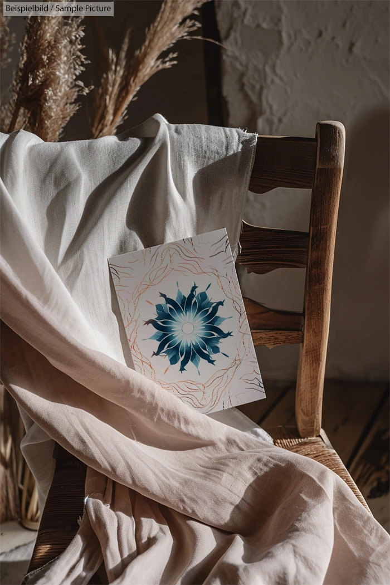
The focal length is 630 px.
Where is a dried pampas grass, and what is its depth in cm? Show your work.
Location: (47, 77)
Endpoints: (35, 133), (61, 16)
Size in the image = sqrt((61 - 35)^2 + (133 - 16)^2) = 120 px
Real size ≈ 19.3 cm
Depth = focal length * real size / size in the image = 630 * 19.3 / 120 = 101.3 cm
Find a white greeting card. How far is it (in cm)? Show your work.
Location: (189, 320)
Endpoints: (154, 247), (229, 406)
Size in the image = sqrt((229 - 154)^2 + (406 - 247)^2) = 176 px
Real size ≈ 22.6 cm
Depth = focal length * real size / size in the image = 630 * 22.6 / 176 = 80.9 cm
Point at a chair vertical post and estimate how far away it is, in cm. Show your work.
Location: (318, 276)
Endpoints: (307, 435), (332, 121)
Size in the image = sqrt((332 - 307)^2 + (435 - 121)^2) = 315 px
Real size ≈ 41.3 cm
Depth = focal length * real size / size in the image = 630 * 41.3 / 315 = 82.6 cm
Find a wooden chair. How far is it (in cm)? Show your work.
Location: (264, 322)
Endpoints: (36, 568), (341, 125)
Size in the image = sqrt((341 - 36)^2 + (568 - 125)^2) = 538 px
Real size ≈ 70.0 cm
Depth = focal length * real size / size in the image = 630 * 70.0 / 538 = 82.0 cm
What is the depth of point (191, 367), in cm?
81.3
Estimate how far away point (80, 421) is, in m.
0.717
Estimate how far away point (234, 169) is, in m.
0.790
